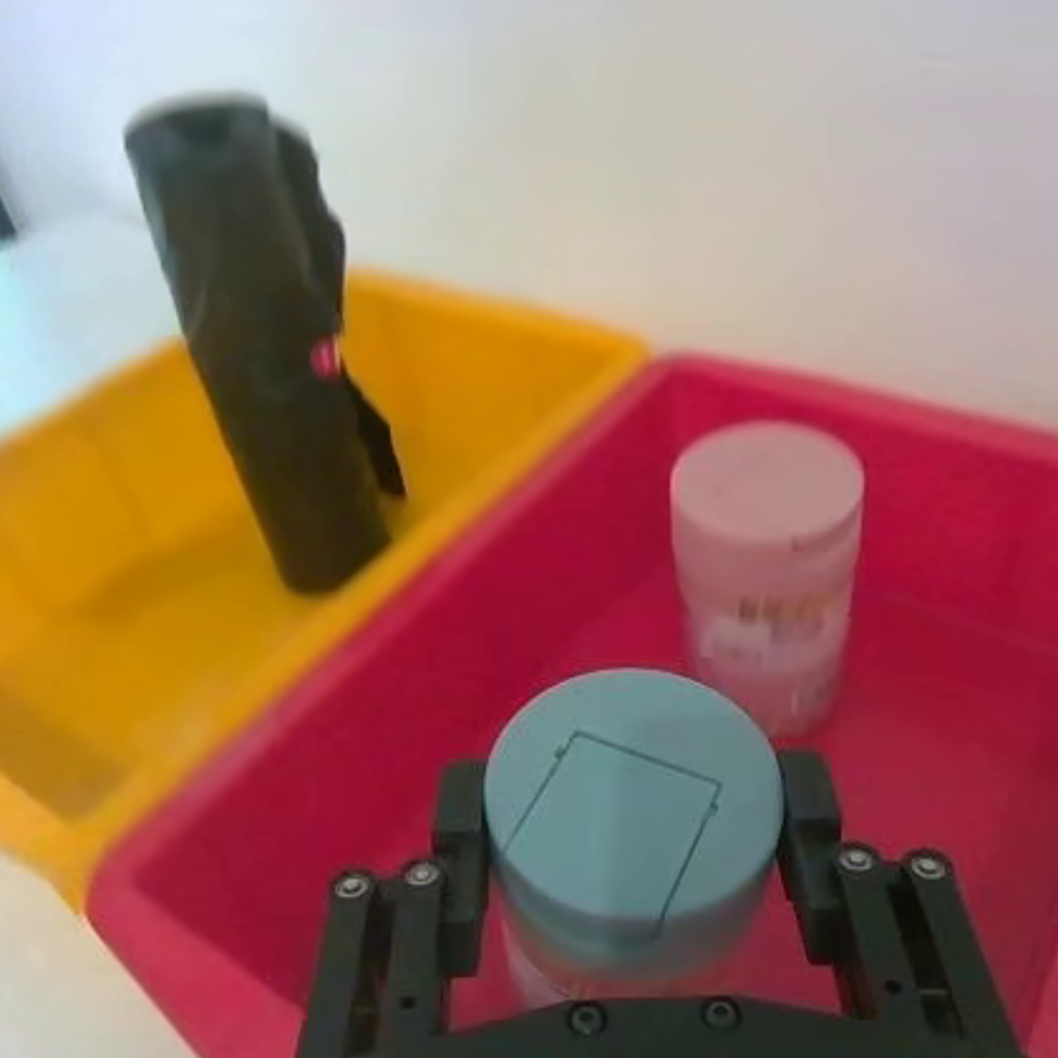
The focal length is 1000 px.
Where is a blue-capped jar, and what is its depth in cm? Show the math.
Location: (620, 830)
Opposite edges: (617, 668), (655, 976)
Size in the image = √((655 - 617)² + (976 - 668)²) = 310 px
Physical size ≈ 5.0 cm
Distance = focal length × physical size / size in the image = 1000 × 5.0 / 310 = 16.1 cm
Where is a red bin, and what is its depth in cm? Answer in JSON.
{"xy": [1044, 729], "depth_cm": 28.8}
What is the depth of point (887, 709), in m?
0.299
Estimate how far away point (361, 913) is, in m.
0.142
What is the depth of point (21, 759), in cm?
31.9
